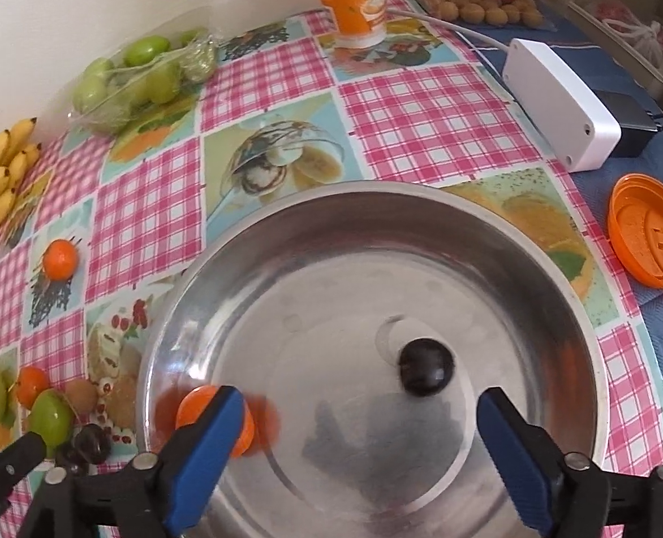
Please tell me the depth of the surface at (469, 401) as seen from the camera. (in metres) In camera coordinates, the surface at (469, 401) has a depth of 0.154 metres.
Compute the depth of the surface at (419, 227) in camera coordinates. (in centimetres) The camera sees the surface at (419, 227) at a depth of 17.9 centimetres.
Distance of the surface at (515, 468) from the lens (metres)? From where the picture was taken, the surface at (515, 468) is about 0.070 metres away.
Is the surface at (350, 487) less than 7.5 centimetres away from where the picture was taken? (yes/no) no
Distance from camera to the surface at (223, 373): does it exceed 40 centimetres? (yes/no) no
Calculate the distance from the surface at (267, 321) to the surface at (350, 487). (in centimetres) Measured point to point, the surface at (267, 321) and the surface at (350, 487) are 10.0 centimetres apart.
